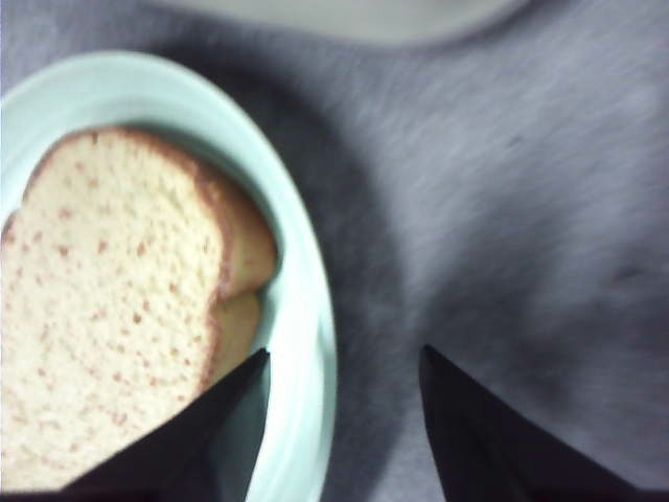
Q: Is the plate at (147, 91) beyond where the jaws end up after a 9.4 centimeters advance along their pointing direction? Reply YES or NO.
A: NO.
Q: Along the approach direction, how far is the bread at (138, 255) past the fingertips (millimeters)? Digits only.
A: 37
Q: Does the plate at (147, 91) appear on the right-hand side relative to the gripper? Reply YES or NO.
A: NO.
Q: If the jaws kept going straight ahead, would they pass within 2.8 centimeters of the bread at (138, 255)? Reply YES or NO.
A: NO.
